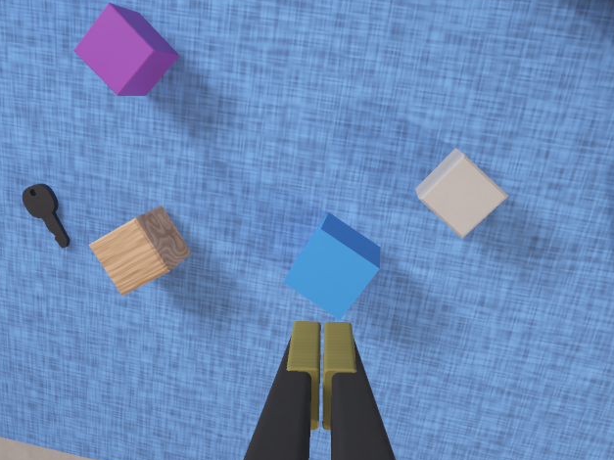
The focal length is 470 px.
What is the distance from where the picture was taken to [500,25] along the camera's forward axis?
0.217 meters

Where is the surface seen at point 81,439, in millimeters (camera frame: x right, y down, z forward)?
(-153, 143, 324)

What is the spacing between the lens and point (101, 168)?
0.267m

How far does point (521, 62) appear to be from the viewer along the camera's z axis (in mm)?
220

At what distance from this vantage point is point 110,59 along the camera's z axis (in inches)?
8.68

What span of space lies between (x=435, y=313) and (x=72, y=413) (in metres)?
0.247

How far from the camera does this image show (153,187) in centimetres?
26.5

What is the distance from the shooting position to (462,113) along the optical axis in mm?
230

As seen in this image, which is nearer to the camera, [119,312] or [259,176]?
[259,176]

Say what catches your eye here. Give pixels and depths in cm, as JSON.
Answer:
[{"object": "cube", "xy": [459, 193], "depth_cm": 21.3}, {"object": "key", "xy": [45, 210], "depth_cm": 27.6}, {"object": "block", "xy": [334, 266], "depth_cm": 22.6}]

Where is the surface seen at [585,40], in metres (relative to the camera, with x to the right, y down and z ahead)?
(0.126, -0.086, 0.214)

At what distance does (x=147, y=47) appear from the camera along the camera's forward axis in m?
0.216

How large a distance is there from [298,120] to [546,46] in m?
0.121

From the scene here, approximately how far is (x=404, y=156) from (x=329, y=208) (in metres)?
0.048

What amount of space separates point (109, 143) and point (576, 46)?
0.239m

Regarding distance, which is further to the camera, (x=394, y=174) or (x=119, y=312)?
(x=119, y=312)

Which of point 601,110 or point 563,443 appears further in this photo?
point 563,443

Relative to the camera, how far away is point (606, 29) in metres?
0.211
